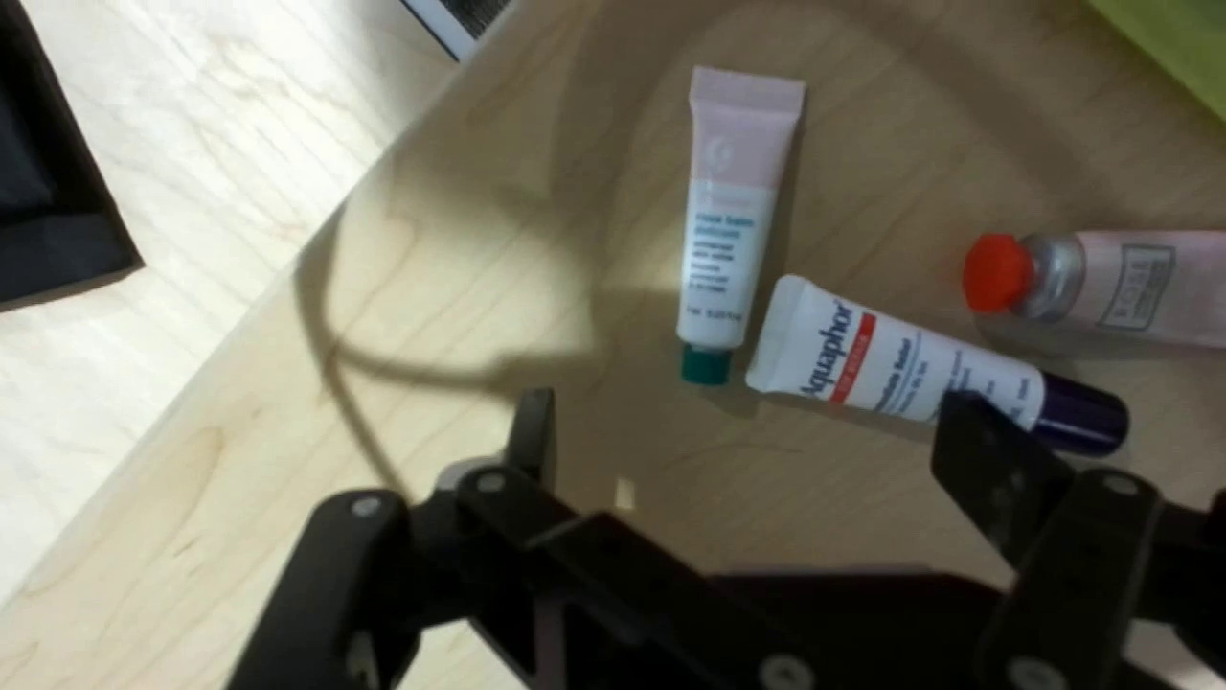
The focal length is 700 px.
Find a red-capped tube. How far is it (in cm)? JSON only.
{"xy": [1139, 288], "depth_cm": 15.2}
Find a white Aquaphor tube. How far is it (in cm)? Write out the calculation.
Pixel: (899, 358)
Endpoints: (762, 331), (1118, 398)
Span in pixels = √((1118 - 762)² + (398 - 331)²) = 362 px
Real span ≈ 8.5 cm
Depth = focal length · real span / span in pixels = 700 · 8.5 / 362 = 16.4 cm
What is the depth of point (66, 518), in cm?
28.8
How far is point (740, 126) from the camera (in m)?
0.153
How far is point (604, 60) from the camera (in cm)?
15.4
